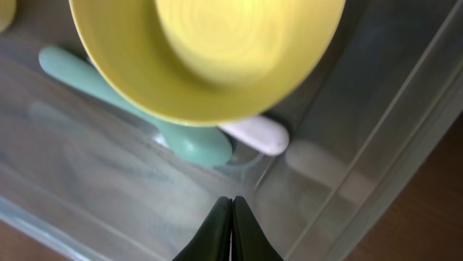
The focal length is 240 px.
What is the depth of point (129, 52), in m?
0.13
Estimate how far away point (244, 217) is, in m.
0.07
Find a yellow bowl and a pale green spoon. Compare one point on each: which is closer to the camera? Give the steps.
Yellow bowl: at (132, 51), depth: about 13.7 cm
Pale green spoon: at (200, 144), depth: about 17.7 cm
Comparison: 13.7 < 17.7
Closer to the camera: yellow bowl
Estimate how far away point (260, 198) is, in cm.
17.9
